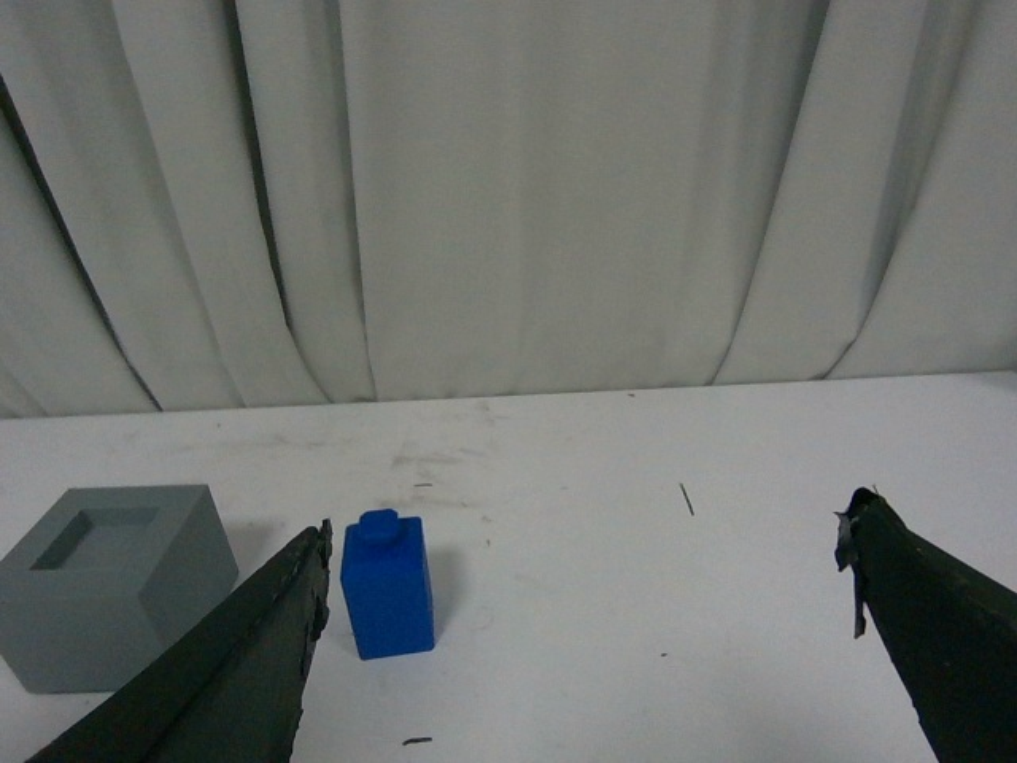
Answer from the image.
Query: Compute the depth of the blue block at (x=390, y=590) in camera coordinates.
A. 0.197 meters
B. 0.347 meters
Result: B
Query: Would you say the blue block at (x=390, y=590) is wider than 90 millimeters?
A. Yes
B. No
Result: B
